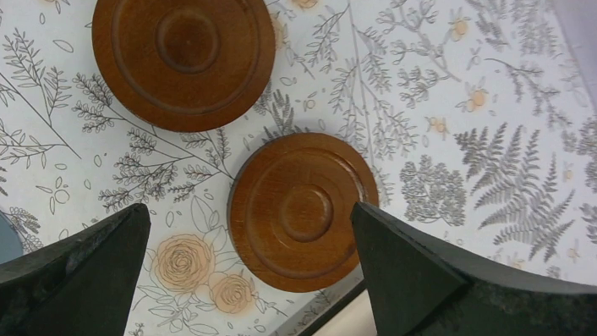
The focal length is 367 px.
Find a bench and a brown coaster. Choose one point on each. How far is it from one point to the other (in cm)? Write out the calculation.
Bench: at (440, 85), depth ≈ 28.3 cm
Brown coaster: at (303, 211), depth ≈ 25.2 cm
Difference in the image plane ≈ 14.6 cm
Depth difference = 28.3 − 25.2 = 3.1 cm
Distance = √(difference in the image plane² + depth difference²) = √(14.6² + 3.1²) = 14.9 cm
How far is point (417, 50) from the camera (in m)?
0.275
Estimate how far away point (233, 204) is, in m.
0.239
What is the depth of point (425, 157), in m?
0.283
